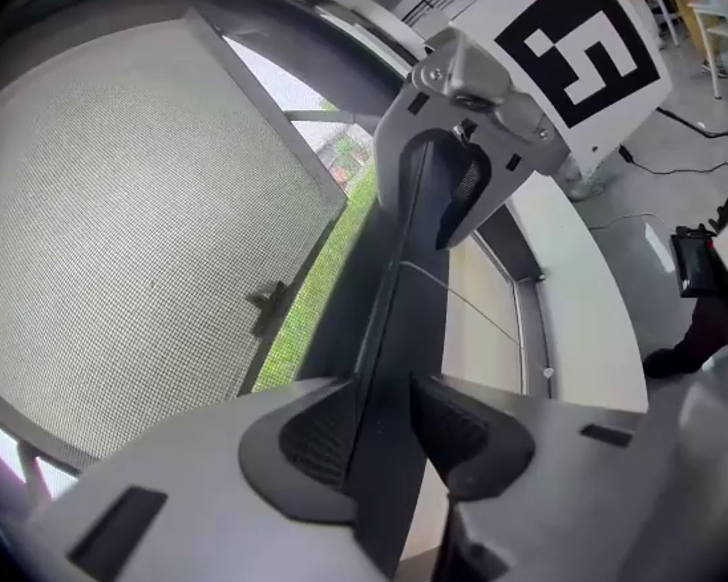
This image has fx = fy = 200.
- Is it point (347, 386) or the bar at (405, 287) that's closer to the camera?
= point (347, 386)
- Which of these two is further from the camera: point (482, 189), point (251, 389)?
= point (251, 389)
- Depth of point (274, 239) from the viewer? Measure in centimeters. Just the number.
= 42.7
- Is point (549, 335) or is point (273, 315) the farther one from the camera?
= point (549, 335)
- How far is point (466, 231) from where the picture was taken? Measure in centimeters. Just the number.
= 14.2
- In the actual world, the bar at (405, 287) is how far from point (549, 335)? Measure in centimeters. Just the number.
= 72.4
